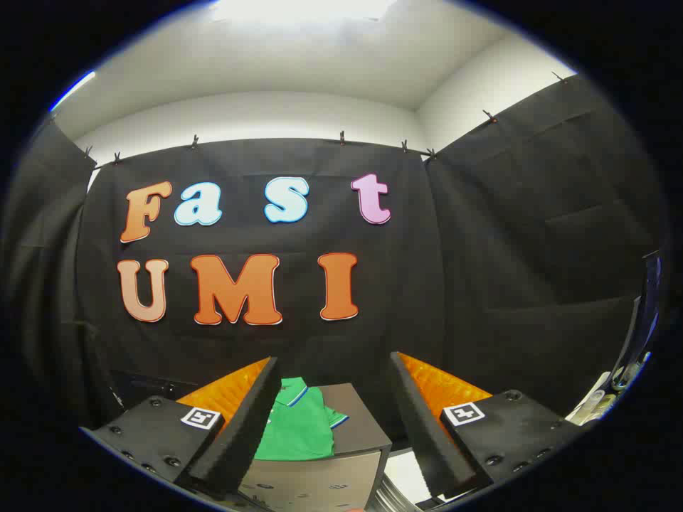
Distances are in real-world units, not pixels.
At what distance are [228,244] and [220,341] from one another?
50.0 centimetres

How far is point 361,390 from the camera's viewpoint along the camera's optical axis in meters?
0.979

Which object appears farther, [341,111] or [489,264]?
[341,111]

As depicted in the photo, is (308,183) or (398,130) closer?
(308,183)

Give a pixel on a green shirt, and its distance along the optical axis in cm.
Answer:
[299, 427], 33.9 cm

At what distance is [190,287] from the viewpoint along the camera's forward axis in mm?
866

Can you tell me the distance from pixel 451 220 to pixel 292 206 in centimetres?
91.6

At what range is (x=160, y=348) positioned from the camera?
763 millimetres

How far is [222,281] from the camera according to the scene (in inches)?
35.86

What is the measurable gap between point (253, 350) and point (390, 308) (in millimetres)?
694

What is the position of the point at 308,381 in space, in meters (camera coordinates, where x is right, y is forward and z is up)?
(-0.150, 0.927, -0.666)

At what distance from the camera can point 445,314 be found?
4.003ft

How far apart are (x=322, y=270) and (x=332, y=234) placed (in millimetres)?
208

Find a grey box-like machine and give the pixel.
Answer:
[329, 480]

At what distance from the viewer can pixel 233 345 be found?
875 millimetres

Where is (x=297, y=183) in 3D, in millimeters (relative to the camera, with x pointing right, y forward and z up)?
(-222, 1136, 428)

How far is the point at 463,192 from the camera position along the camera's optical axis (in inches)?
48.09

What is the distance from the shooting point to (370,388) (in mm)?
993
